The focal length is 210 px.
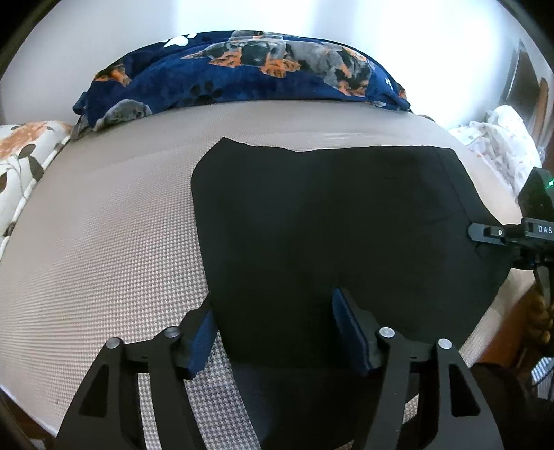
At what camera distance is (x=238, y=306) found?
0.376 feet

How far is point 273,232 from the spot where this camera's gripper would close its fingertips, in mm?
38

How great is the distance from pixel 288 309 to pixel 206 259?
2.52 inches

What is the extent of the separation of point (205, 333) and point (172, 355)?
25 millimetres

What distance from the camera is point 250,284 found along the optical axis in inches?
4.86

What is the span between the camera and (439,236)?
0.463 ft

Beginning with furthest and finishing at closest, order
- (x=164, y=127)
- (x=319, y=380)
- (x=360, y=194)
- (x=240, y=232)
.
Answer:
(x=164, y=127)
(x=360, y=194)
(x=240, y=232)
(x=319, y=380)

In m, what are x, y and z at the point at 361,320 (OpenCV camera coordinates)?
(0.036, 0.038, 0.081)

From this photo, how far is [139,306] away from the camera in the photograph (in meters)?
0.120

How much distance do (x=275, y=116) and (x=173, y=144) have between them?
17.1cm

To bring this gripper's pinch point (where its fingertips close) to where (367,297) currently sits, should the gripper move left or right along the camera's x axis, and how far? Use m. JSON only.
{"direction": "right", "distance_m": 0.056}

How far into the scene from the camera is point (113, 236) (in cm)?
15.1

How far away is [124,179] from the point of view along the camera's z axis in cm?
19.7

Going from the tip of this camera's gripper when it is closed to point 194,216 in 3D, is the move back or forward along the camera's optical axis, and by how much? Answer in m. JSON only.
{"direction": "forward", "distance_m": 0.036}

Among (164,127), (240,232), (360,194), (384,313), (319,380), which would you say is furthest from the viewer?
(164,127)

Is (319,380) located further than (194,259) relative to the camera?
No

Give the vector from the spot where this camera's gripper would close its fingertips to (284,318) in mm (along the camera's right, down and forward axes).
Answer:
(4, 13, -18)

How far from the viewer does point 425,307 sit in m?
0.113

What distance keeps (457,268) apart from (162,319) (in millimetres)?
226

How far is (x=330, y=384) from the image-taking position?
90 millimetres

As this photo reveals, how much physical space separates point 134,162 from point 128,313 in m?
0.196

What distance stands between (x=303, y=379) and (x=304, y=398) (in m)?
0.011

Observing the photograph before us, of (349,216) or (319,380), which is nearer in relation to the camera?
(319,380)

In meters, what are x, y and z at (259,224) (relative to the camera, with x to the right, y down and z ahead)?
(-0.013, -0.007, 0.147)

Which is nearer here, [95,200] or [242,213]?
[242,213]

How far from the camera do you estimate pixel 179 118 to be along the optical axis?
0.299 meters

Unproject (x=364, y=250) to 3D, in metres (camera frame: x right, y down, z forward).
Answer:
(0.060, 0.012, 0.139)
